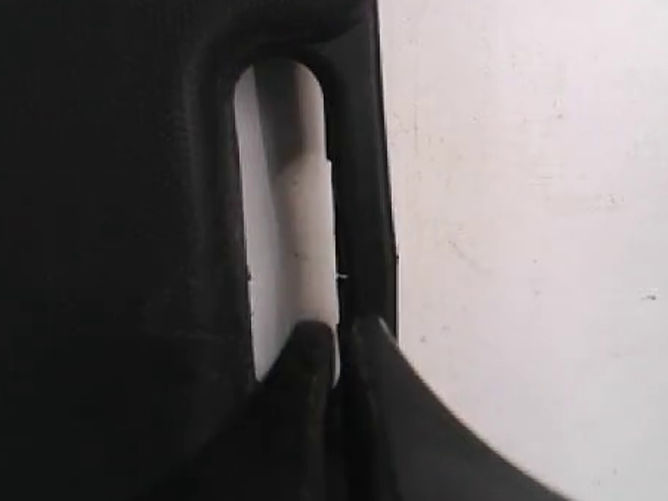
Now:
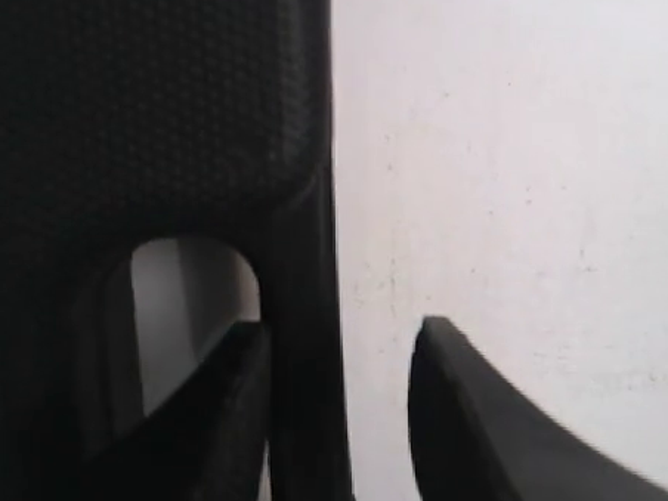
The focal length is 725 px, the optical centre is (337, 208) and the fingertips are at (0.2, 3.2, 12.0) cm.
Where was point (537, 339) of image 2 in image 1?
[524, 171]
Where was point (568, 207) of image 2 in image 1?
[543, 68]
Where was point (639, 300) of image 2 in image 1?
[600, 140]
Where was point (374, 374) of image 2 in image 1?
[406, 200]
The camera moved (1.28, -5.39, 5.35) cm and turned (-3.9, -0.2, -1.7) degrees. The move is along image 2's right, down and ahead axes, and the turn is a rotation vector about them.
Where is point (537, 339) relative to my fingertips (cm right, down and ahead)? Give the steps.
Same point in image 1: (524, 171)
Lens distortion: small
Corrected for the turn = (524, 171) rotated by (3.9, 0.2, 1.7) degrees = (530, 127)
Parallax in y = 127 - 339 = -212 px
Pixels from centre = 127 - 208 = -81 px
Depth = (focal length · move down - pixels from centre · move ahead) / parallax = (725 · (-5.39) - (-81) · 5.35) / (-212) = (-3907.75 - (-433.35)) / (-212) = -3474.4 / (-212) = 16.4 cm
Right of the camera = (x - centre x) · depth / focal length = (537 - 337) · 16.4 / 725 = 4.5 cm
Down from the camera = (y - centre y) · depth / focal length = (339 - 208) · 16.4 / 725 = 3.0 cm
Offset = (right, down, depth) - fingertips = (4.5, 3.0, 16.4) - (0.2, 3.2, 12.0) = (4.3, -0.2, 4.4) cm
If I closed now, would that point be between the fingertips? no
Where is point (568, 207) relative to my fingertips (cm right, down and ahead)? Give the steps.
Same point in image 1: (543, 68)
Lens distortion: small
Corrected for the turn = (543, 68) rotated by (3.9, 0.2, 1.7) degrees = (554, 22)
Parallax in y = 22 - 207 = -185 px
Pixels from centre = 22 - 208 = -186 px
Depth = (focal length · move down - pixels from centre · move ahead) / parallax = (725 · (-5.39) - (-186) · 5.35) / (-185) = (-3907.75 - (-995.1)) / (-185) = -2912.65 / (-185) = 15.7 cm
Right of the camera = (x - centre x) · depth / focal length = (568 - 337) · 15.7 / 725 = 5.0 cm
Down from the camera = (y - centre y) · depth / focal length = (207 - 208) · 15.7 / 725 = 0.0 cm
Offset = (right, down, depth) - fingertips = (5.0, 0.0, 15.7) - (0.2, 3.2, 12.0) = (4.8, -3.2, 3.7) cm
If I closed now, would that point be between the fingertips? no
